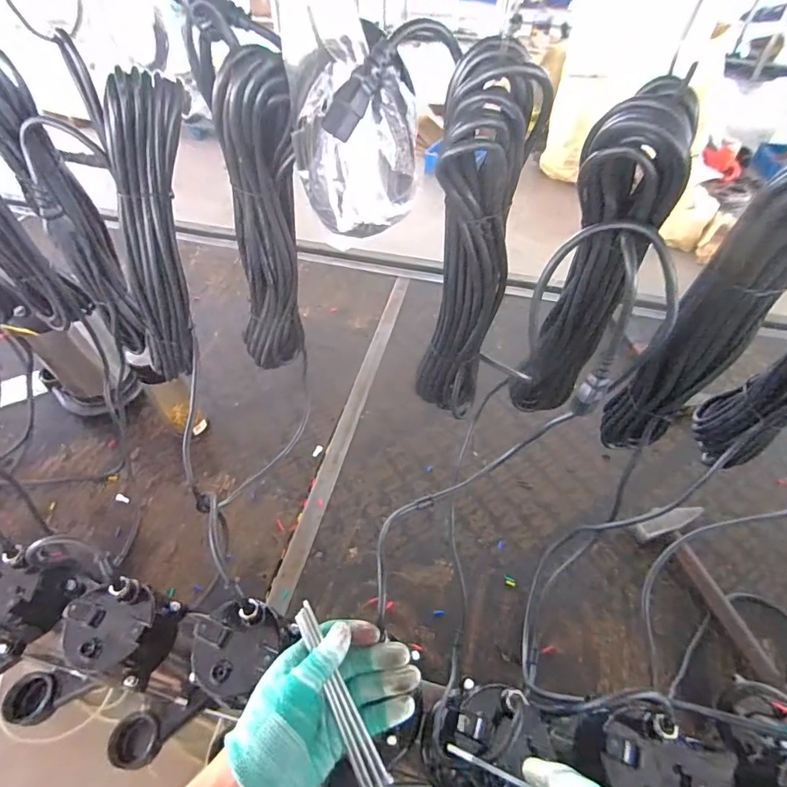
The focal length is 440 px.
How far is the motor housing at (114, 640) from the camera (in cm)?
45.9
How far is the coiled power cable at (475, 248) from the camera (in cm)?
40.1
